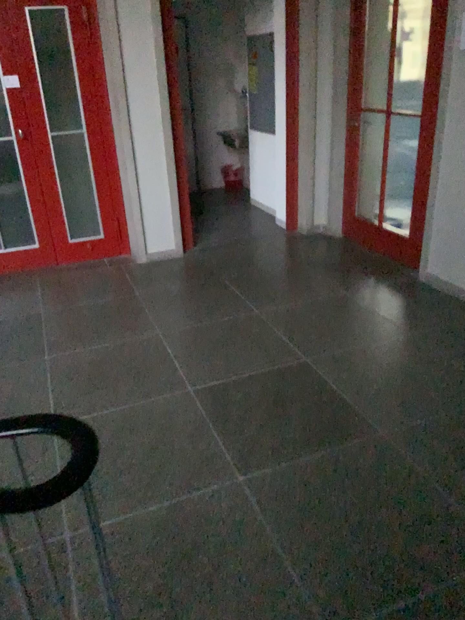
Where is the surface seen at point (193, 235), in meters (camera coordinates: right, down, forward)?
(-0.36, -0.65, 4.93)

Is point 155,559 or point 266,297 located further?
point 266,297

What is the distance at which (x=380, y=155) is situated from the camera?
4160 mm

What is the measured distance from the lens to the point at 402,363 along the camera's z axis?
2.78 m

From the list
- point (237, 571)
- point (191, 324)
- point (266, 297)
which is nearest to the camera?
point (237, 571)

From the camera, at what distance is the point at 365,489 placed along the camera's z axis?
78.1 inches

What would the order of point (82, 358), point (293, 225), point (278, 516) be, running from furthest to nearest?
point (293, 225), point (82, 358), point (278, 516)

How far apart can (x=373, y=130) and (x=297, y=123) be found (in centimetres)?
79

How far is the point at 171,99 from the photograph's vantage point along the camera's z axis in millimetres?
4176

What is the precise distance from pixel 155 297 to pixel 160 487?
1849 mm

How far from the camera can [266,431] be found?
2.33 m

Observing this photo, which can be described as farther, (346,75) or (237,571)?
(346,75)

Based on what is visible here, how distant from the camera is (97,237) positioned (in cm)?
453

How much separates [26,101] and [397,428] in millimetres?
3485

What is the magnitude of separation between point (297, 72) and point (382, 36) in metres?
0.84

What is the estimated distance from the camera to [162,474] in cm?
211

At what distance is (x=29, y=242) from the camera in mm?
4324

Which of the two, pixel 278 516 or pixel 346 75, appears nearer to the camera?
pixel 278 516

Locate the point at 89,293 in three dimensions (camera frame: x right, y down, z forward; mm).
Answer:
(-1052, -75, 3846)

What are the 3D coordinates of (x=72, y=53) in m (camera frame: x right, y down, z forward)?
(-1.21, -1.90, 3.94)

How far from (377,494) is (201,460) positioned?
0.72 m

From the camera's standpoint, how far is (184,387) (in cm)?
268

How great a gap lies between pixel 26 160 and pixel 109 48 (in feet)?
3.48
